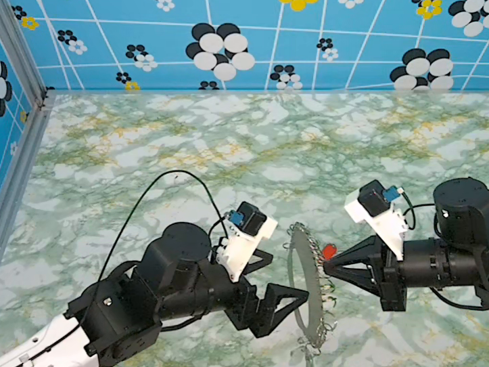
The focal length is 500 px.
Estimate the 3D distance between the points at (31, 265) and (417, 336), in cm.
71.5
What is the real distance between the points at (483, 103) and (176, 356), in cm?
90.5
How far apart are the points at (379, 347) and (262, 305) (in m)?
0.358
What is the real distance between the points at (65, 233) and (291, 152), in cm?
50.0
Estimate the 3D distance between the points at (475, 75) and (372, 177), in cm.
40.0
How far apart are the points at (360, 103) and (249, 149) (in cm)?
30.0
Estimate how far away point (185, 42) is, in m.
1.163
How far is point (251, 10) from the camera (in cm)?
109.1
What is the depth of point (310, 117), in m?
1.181
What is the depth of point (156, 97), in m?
1.218
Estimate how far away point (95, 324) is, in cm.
52.2
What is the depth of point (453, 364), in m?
0.830
